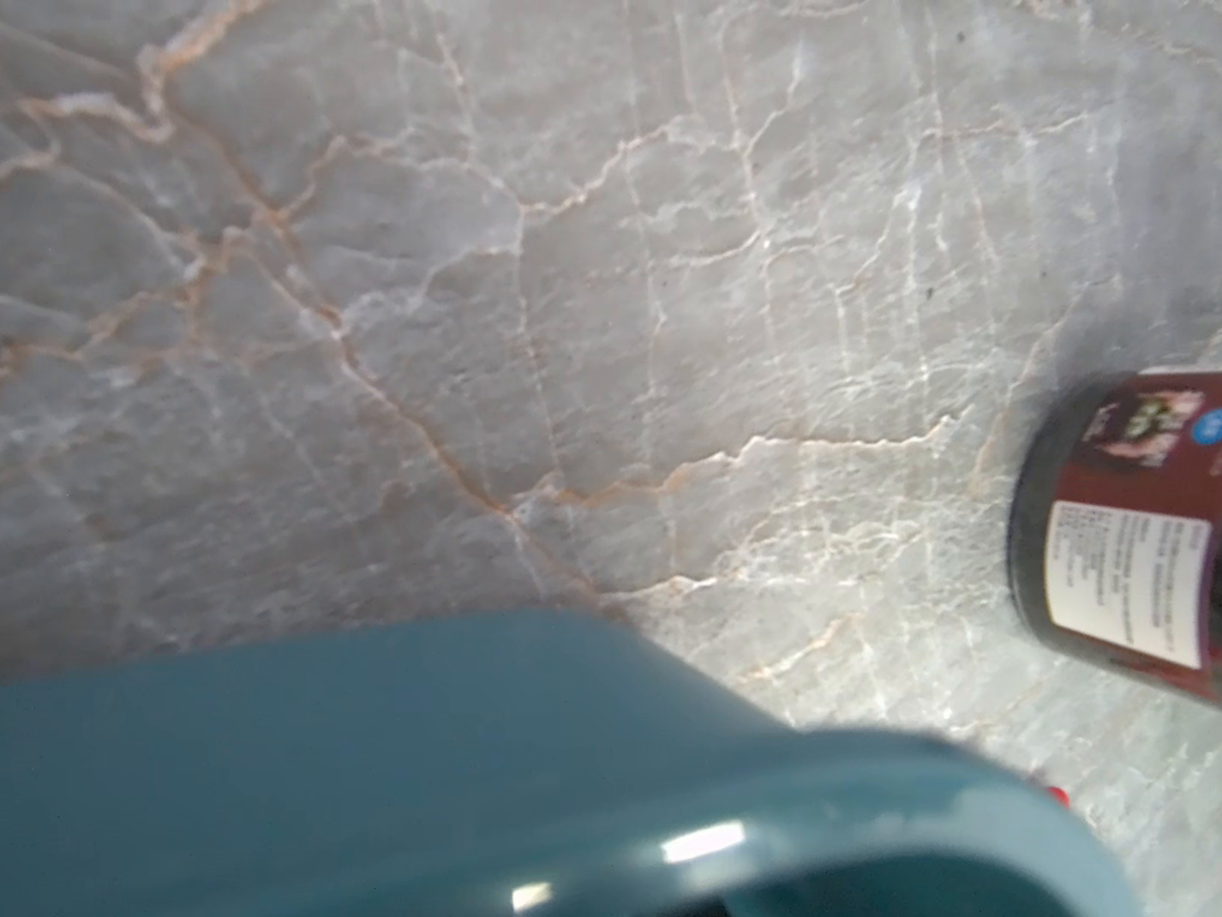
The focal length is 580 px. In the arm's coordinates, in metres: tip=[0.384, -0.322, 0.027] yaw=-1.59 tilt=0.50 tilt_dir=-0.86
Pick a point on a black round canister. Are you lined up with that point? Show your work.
Black round canister: pixel (1196, 552)
Going straight down, the gripper lands at: (546, 799)
Offset right in the image ≈ 0.114 m
Offset up in the image ≈ 0.040 m
Image right, in the arm's axes = (cos(yaw), sin(yaw)) = (cos(-1.59), sin(-1.59)) = (-0.019, -1.000)
Image up, in the arm's axes = (-sin(yaw), cos(yaw)) = (1.000, -0.019)
Move = offset right × image right + offset up × image up = 0.114 × (-0.019, -1.000) + 0.040 × (1.000, -0.019) = (0.038, -0.115) m
Target = tip + move = (0.384, -0.322) + (0.038, -0.115) = (0.422, -0.437) m
Distance to move = √(0.038² + (-0.115)²) = 0.121 m
Lined up (within 0.02 m)? 0.121 ≥ 0.02, so no
